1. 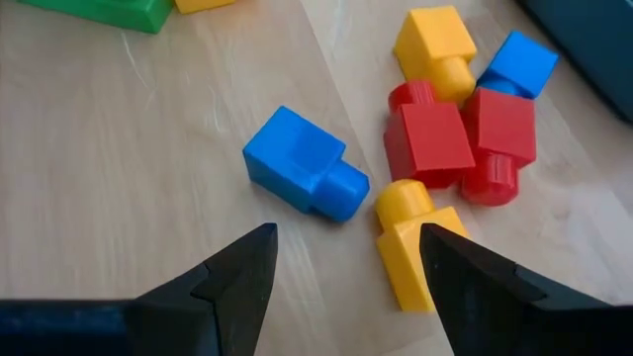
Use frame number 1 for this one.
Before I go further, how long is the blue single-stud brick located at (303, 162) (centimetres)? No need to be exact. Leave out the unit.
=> 6
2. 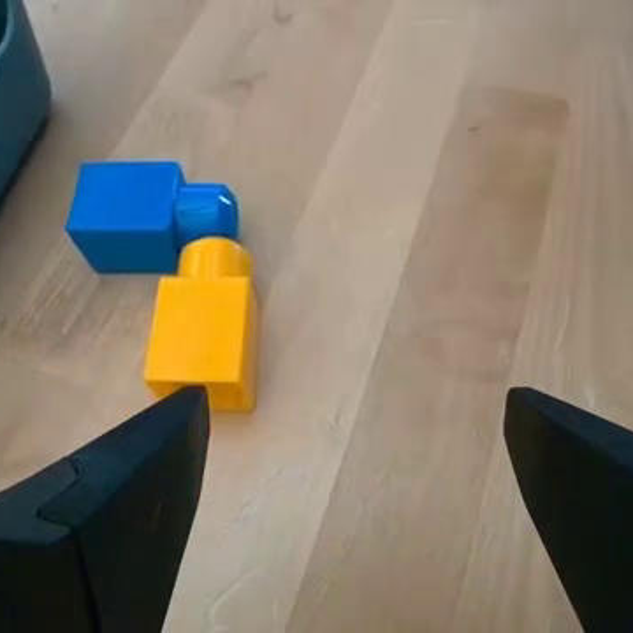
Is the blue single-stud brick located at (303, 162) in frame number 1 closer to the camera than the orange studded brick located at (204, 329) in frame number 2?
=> yes
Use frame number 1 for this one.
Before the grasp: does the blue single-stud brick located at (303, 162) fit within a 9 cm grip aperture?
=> yes
